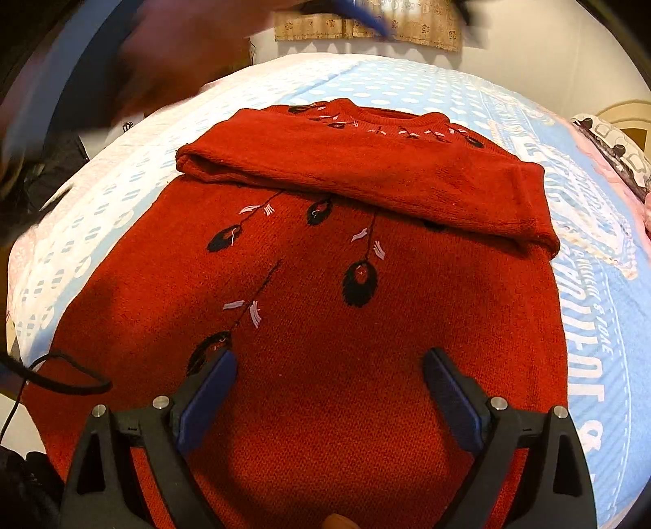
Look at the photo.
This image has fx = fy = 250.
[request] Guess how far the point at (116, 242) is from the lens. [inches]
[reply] 7.2 inches
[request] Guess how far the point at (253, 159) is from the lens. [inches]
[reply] 7.8 inches
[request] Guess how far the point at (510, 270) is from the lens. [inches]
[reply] 5.1 inches
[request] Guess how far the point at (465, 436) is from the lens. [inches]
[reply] 2.4 inches
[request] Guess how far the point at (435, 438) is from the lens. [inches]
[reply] 3.3 inches
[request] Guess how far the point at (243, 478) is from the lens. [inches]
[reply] 3.1 inches
